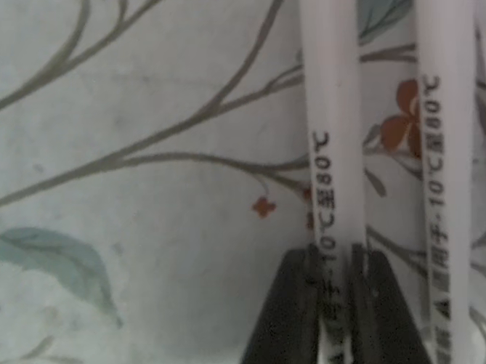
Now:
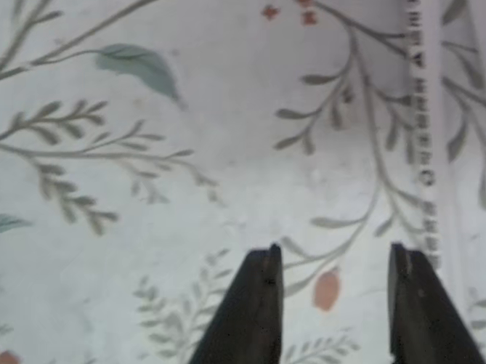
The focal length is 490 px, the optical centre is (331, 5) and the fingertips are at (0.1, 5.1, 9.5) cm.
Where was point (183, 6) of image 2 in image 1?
[140, 185]
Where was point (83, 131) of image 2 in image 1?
out of view
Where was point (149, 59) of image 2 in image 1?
[76, 253]
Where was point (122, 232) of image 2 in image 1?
out of view
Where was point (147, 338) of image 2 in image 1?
out of view
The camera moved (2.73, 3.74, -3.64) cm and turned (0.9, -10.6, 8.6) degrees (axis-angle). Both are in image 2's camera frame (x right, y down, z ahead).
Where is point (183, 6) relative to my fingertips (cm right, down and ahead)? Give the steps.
Match in image 1: (140, 185)
Lens distortion: small
Without the rotation = (140, 185) rotated by (-0.9, 10.6, -8.6) degrees = (265, 204)
Parallax in y = 204 − 6 = 198 px
Pixels from centre = 204 − 5 = 199 px
Depth = (focal length × move down − pixels from centre × move ahead) ÷ parallax = (490 × 3.74 − 199 × (-3.64)) ÷ 198 = (1832.6 − (-724.36)) ÷ 198 = 2556.96 ÷ 198 = 12.9 cm
Right of the camera = (x − centre x) × depth ÷ focal length = (183 − 331) × 12.9 ÷ 490 = -3.9 cm
Down from the camera = (y − centre y) × depth ÷ focal length = (6 − 5) × 12.9 ÷ 490 = 0.0 cm
Offset = (right, down, depth) − fingertips = (-3.9, 0.0, 12.9) − (0.1, 5.1, 9.5) = (-4.0, -5.1, 3.4) cm
Would closing now pinch that exact spot? no
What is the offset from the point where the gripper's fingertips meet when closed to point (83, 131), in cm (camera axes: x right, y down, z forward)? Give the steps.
Match in image 1: out of view, so can't triangulate
Depth ≈ 13.9 cm
Right of the camera ≈ -7.1 cm
Down from the camera ≈ 3.4 cm
Offset = (right, down, depth) − fingertips = (-7.1, 3.4, 13.9) − (0.1, 5.1, 9.5) = (-7.2, -1.7, 4.4) cm
Would closing now pinch that exact spot? no
